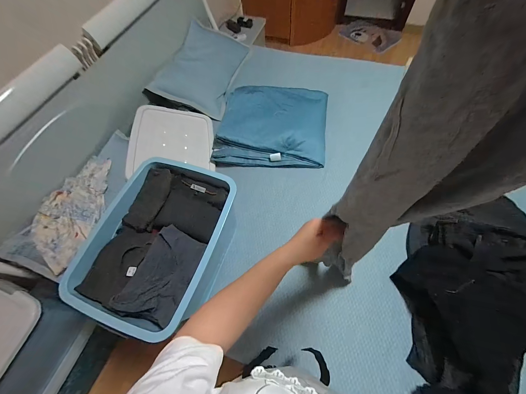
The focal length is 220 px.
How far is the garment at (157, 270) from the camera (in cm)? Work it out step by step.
Endpoints: (182, 231), (132, 317)
Real size ≈ 30.0 cm
Size in the image = sqrt((182 - 132)^2 + (317 - 231)^2) = 99 px
Depth = focal length * real size / size in the image = 220 * 30.0 / 99 = 66.7 cm
